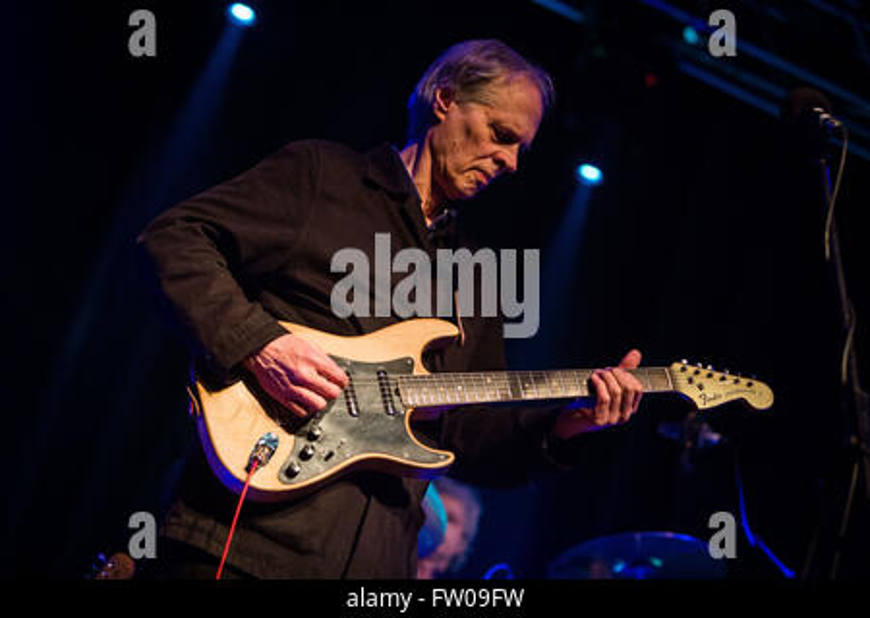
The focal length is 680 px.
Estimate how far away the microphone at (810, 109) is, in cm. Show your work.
Opposite edges: (782, 119), (838, 119)
Real size parallel to the image plane ≈ 21.2 cm
Size in pixels = 838 - 782 = 56 px
Distance = focal length · real size / size in pixels = 680 · 21.2 / 56 = 257.4 cm
